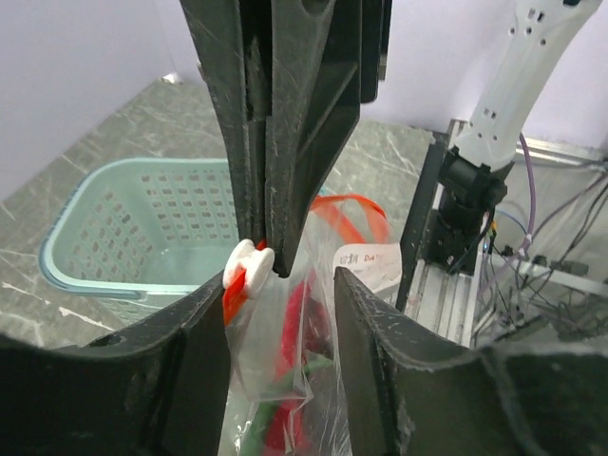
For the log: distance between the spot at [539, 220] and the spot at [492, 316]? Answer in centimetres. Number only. 33.7
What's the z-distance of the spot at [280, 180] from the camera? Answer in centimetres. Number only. 10.8
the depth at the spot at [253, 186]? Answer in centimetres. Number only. 11.0
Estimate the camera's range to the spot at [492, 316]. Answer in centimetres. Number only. 104.4
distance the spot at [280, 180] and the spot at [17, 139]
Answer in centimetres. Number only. 78.7
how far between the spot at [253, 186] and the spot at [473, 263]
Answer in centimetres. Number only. 51.4
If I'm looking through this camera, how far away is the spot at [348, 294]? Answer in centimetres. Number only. 13.2
